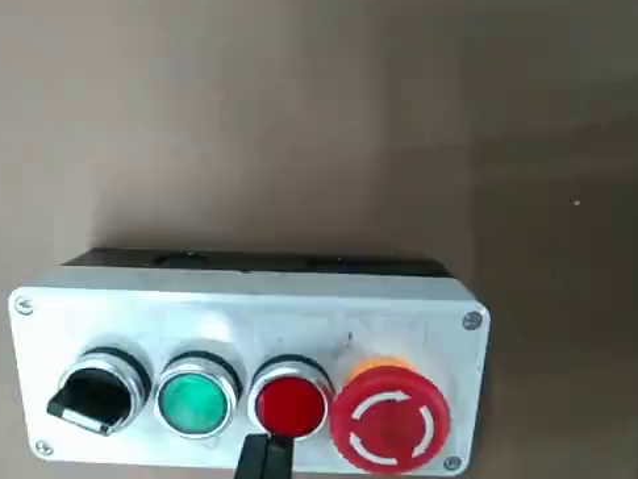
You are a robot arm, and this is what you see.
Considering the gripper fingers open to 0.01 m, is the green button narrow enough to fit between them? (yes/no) No
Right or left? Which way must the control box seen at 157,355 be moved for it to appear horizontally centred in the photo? Right
